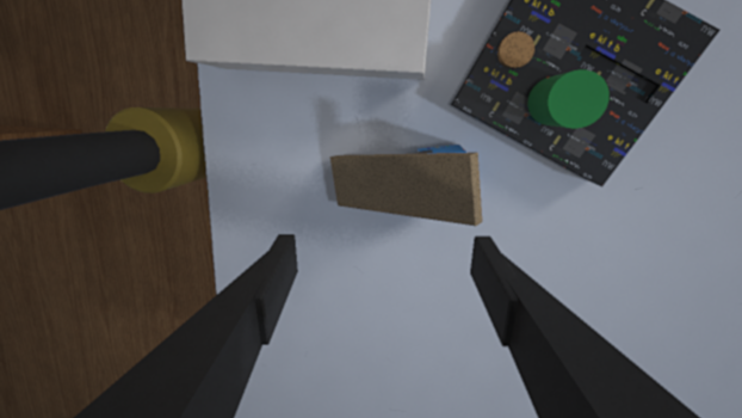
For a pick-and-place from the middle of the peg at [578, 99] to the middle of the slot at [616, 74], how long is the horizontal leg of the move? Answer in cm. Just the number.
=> 5.1
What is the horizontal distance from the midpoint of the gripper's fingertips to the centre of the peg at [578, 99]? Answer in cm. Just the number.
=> 13.4
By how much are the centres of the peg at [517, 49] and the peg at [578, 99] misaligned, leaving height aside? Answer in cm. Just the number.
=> 5.3
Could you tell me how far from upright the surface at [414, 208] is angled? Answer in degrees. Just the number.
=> 54
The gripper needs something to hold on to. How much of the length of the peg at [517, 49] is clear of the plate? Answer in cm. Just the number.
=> 0.8
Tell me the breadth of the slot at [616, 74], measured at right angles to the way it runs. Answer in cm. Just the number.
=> 1.7
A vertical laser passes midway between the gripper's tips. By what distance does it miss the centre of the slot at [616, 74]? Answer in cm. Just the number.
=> 18.5
